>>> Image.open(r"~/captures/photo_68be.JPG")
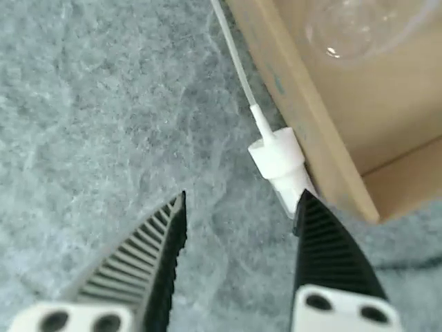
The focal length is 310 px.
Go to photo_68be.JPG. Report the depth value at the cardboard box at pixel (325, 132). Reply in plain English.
Depth: 10.4 centimeters.
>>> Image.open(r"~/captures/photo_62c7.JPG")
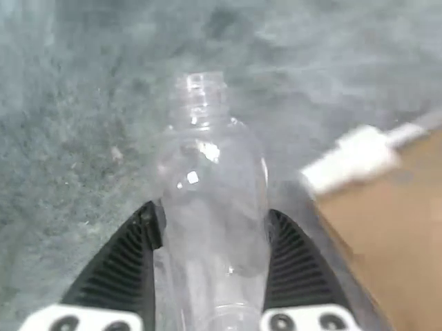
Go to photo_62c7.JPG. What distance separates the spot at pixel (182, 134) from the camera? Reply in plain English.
Roughly 15.5 centimeters.
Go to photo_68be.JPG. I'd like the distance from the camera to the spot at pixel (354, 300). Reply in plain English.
I'd say 7.6 centimeters.
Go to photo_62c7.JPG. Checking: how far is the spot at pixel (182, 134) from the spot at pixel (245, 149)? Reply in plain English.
My estimate is 3.3 centimeters.
